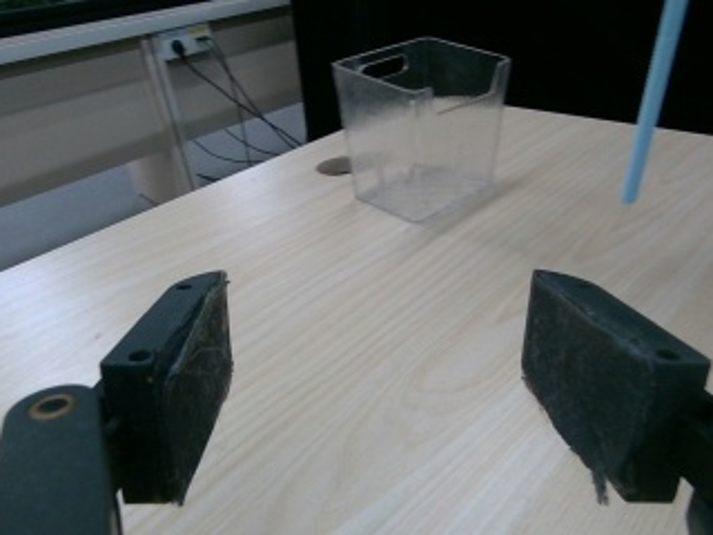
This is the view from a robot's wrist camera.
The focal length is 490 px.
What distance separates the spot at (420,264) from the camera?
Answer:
34.1 centimeters.
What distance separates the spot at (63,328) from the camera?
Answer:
31.2 centimeters.
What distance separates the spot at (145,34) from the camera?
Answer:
138.1 centimeters.
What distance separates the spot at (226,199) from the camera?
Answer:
45.9 centimeters.
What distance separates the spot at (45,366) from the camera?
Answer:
28.3 centimeters.
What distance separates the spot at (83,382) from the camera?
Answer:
27.0 centimeters.
